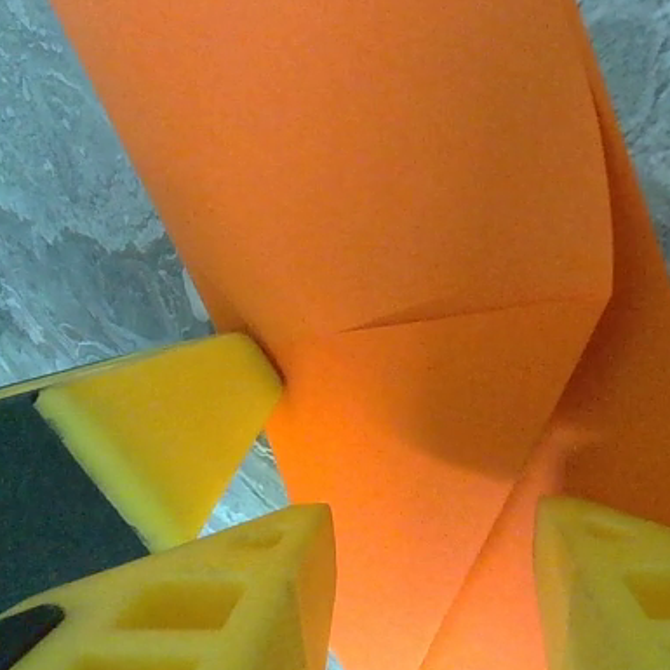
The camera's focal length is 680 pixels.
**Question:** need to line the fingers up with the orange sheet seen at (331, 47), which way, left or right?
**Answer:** Left

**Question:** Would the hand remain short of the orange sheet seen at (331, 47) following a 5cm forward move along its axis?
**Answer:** No

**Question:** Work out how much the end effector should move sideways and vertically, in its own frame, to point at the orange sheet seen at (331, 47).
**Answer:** 1.4cm left, 6.1cm up

